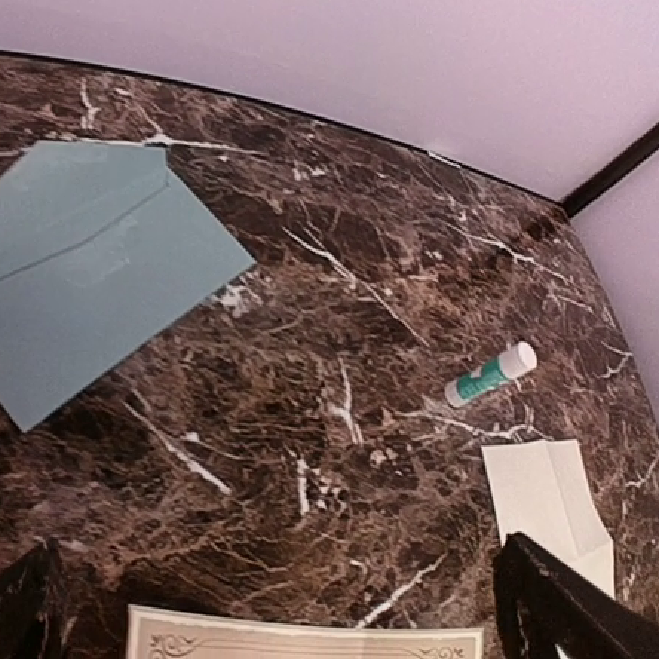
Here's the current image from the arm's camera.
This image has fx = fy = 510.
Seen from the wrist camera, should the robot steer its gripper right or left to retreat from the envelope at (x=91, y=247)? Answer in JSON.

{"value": "right"}

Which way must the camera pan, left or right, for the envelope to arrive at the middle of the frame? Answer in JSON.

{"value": "left"}

